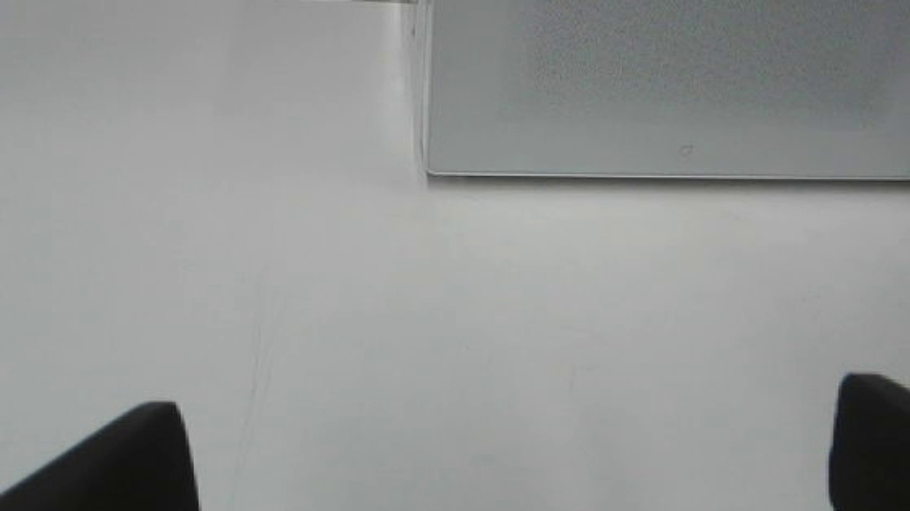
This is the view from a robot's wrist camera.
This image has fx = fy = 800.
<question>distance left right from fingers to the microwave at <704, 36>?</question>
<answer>About 11.5 centimeters right, I think.</answer>
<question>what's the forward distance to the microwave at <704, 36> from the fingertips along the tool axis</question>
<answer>Around 38.3 centimeters to go.</answer>
